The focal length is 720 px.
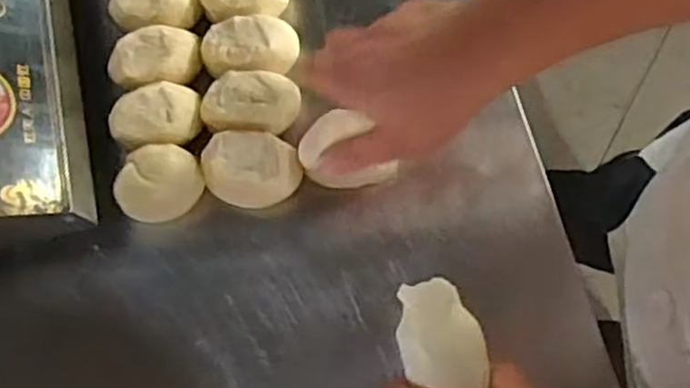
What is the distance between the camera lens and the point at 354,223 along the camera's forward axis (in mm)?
547

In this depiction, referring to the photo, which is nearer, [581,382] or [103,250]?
[581,382]

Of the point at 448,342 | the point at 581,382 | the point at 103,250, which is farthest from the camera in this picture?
the point at 103,250

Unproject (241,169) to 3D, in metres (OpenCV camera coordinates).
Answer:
(-0.074, -0.018, 0.520)

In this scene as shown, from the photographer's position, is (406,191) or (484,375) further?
(406,191)

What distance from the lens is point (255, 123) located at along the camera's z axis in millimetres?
535

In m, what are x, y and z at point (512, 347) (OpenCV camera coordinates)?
(0.120, 0.109, 0.521)

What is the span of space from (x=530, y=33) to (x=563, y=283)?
0.701 ft

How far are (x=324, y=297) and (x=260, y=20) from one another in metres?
0.216

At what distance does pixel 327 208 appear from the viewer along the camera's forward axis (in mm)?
548

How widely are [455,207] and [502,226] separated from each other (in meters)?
0.038

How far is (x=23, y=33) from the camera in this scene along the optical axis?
0.490 metres

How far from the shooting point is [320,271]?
54.3cm

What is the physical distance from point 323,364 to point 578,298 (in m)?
0.189

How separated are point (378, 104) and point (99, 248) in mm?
263

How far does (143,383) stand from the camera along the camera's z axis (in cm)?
53.8

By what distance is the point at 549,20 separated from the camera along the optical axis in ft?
1.233

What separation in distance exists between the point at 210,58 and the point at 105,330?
217 millimetres

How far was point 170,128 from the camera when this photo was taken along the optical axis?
53.4cm

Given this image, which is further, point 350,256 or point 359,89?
point 350,256

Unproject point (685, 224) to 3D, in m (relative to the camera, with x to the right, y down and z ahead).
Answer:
(0.180, 0.016, 0.377)

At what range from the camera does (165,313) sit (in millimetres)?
546

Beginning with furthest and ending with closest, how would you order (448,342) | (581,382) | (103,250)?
(103,250) → (581,382) → (448,342)
